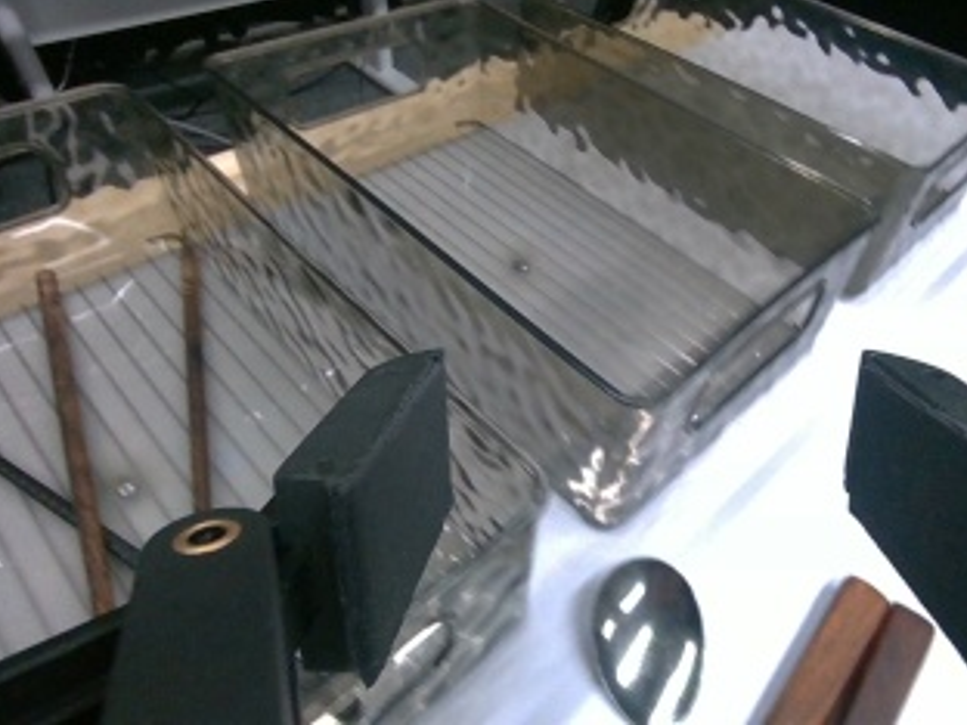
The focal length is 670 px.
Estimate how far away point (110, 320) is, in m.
0.284
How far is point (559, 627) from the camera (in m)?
0.219
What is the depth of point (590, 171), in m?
0.377
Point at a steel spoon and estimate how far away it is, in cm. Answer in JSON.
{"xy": [646, 633], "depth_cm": 20.9}
